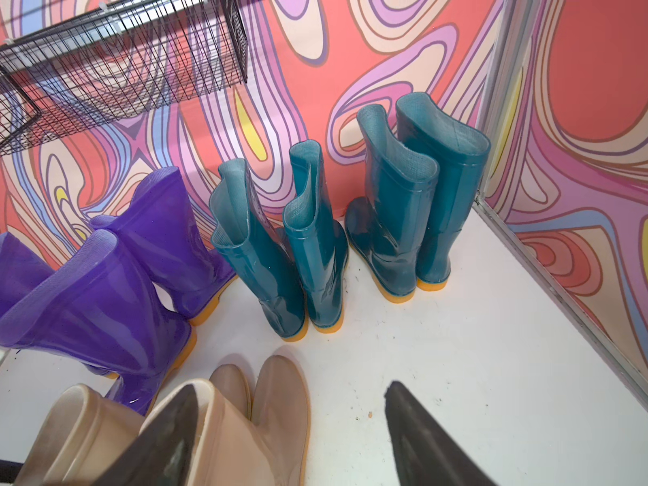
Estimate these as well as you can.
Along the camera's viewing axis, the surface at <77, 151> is 49 cm out.
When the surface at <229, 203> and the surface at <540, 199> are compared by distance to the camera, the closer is the surface at <229, 203>.
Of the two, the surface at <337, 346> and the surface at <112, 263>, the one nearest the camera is the surface at <112, 263>.
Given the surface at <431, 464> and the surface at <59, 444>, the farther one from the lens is the surface at <59, 444>.
